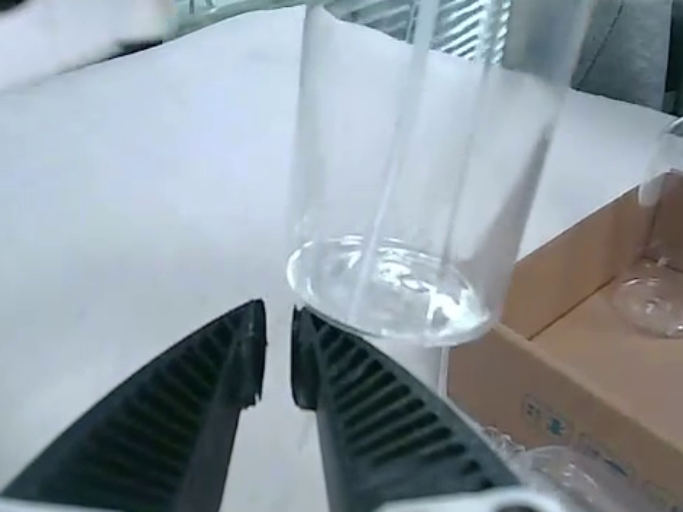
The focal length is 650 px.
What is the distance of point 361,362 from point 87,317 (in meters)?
0.275

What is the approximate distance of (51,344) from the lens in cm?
33.3

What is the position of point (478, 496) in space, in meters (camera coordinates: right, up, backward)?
(0.017, -0.030, -0.083)

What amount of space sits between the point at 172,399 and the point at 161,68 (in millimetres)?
611

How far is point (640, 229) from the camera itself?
354 millimetres

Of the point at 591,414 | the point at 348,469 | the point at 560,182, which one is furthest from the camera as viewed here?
the point at 560,182

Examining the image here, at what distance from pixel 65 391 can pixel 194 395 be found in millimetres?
233

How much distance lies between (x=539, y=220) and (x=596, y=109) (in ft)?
0.627

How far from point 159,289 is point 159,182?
127 mm

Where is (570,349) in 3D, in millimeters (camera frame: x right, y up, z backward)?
(108, -44, -317)

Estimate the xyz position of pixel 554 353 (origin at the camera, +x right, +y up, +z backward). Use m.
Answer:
(0.100, -0.045, -0.315)

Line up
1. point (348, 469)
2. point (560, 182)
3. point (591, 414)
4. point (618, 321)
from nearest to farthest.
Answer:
point (348, 469) < point (591, 414) < point (618, 321) < point (560, 182)

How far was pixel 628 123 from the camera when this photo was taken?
0.542 metres

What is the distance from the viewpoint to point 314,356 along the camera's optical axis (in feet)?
0.390

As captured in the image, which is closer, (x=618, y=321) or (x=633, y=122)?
(x=618, y=321)

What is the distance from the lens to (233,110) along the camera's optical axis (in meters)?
0.570

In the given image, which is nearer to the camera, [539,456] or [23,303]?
[539,456]

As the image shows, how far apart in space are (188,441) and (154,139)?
1.527 ft

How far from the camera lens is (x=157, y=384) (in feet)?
0.347

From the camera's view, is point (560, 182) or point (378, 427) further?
point (560, 182)

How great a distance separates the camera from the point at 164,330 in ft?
1.113

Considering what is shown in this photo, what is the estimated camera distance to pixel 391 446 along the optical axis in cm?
9.4

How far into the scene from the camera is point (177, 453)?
9.2 cm
